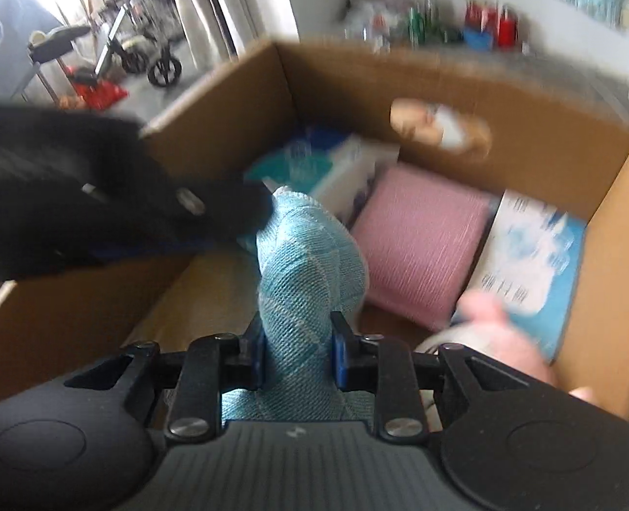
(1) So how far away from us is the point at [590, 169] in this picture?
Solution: 0.192 m.
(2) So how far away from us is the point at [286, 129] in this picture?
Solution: 0.302 m.
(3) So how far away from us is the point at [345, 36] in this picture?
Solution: 1.307 m.
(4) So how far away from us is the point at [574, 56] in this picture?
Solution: 1.104 m.
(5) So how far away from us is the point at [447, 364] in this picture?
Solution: 0.083 m.
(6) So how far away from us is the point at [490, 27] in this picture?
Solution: 1.205 m.
